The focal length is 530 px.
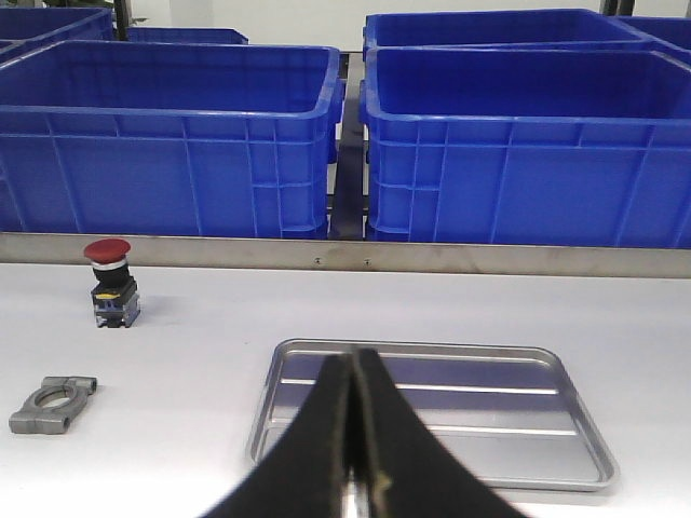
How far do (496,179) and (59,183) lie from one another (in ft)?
1.51

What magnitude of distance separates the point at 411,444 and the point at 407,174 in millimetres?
476

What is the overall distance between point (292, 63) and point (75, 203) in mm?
356

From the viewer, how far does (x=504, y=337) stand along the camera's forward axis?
47.6 cm

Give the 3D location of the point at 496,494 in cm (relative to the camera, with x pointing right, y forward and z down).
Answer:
(1.8, 6.4, 3.0)

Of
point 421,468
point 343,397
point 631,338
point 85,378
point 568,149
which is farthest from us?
point 568,149

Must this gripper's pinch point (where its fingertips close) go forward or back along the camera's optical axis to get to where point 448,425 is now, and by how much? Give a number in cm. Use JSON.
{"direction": "forward", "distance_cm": 25.4}

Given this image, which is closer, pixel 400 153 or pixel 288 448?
pixel 288 448

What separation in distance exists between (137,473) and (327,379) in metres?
0.29

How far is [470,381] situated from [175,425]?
222 millimetres

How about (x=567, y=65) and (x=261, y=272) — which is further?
(x=567, y=65)

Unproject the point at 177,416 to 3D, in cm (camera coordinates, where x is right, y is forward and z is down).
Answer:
(-12.4, 38.2, 12.1)

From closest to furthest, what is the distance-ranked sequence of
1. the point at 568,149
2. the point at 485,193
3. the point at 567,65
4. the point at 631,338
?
the point at 631,338 < the point at 568,149 < the point at 485,193 < the point at 567,65

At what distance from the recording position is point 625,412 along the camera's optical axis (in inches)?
15.28

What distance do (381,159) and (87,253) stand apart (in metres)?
0.29

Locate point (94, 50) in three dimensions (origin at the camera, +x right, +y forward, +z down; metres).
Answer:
(-0.365, 0.763, -0.283)

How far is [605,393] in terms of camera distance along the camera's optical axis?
1.340 ft

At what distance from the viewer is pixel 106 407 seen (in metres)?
0.39

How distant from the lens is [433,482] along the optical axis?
0.07 meters

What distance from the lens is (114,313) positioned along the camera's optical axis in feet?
1.58

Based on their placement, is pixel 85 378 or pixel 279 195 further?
pixel 279 195

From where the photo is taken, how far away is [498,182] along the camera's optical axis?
21.12 inches

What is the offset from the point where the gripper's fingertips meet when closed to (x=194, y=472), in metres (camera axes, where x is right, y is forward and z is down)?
(-0.098, 0.218, 0.109)

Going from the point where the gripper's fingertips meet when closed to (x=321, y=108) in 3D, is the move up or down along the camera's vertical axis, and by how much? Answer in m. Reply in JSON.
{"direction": "up", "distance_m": 0.171}

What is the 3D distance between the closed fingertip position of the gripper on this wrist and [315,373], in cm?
31.6

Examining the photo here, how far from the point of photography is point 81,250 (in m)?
0.60

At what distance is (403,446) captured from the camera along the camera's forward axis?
0.08 m
